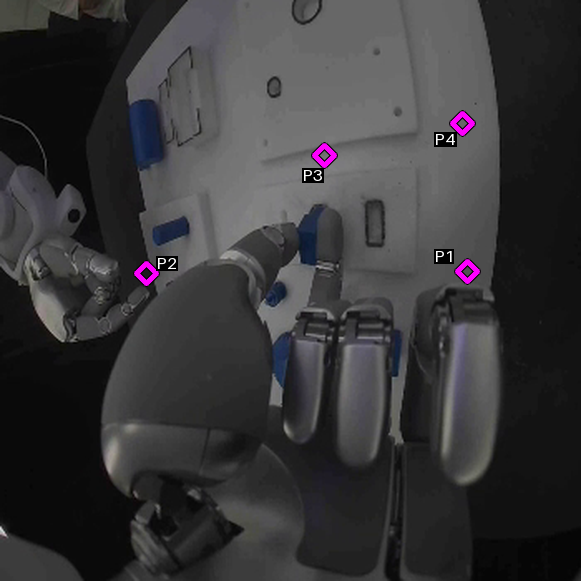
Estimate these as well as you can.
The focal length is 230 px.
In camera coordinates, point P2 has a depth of 30.2 cm.
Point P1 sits 11.9 cm from the camera.
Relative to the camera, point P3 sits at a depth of 13.7 cm.
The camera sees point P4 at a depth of 9.4 cm.
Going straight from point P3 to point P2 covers 29.8 cm.
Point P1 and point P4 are 7.2 cm apart.
